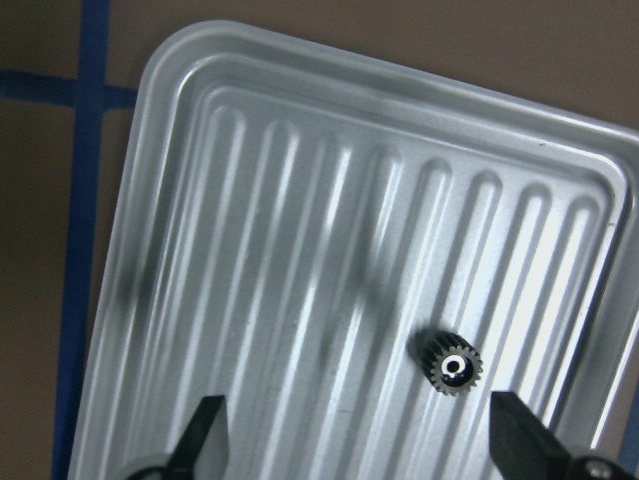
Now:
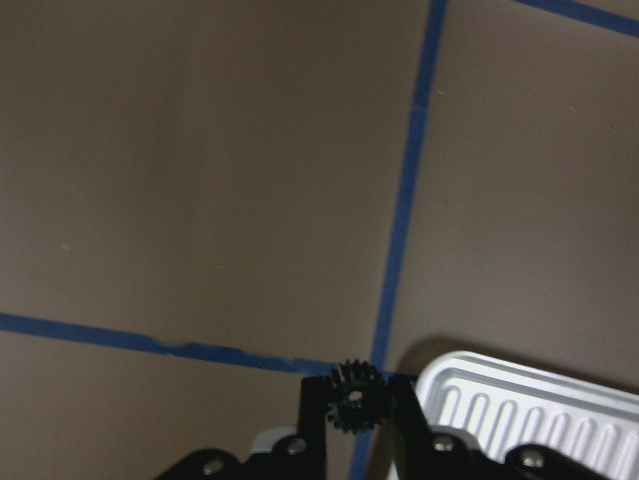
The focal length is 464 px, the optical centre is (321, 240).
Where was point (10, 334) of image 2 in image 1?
out of view
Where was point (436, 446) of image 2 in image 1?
on the gripper
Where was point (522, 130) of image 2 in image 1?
out of view
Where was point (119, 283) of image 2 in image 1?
out of view
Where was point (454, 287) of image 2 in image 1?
out of view
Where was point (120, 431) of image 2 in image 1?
out of view
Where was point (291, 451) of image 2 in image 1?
on the gripper
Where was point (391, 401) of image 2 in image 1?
on the gripper
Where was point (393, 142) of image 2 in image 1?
out of view
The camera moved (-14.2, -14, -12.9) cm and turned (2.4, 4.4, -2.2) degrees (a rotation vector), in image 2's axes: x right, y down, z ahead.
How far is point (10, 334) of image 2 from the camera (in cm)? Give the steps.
Same point in image 1: out of view, so can't triangulate
Depth: about 26.4 cm
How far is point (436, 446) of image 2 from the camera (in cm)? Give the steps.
Same point in image 1: it moves with the camera, so can't triangulate
Depth: about 11.2 cm
